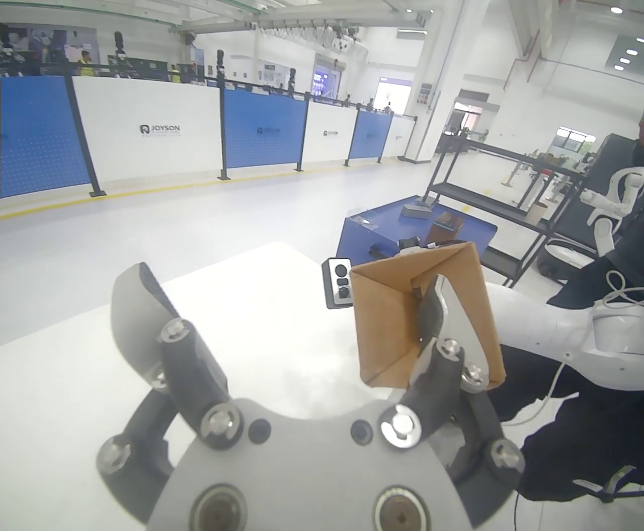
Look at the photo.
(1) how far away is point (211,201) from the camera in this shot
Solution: 2.80 m.
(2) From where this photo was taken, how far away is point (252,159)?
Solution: 3.59 m.
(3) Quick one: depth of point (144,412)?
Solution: 0.07 m.
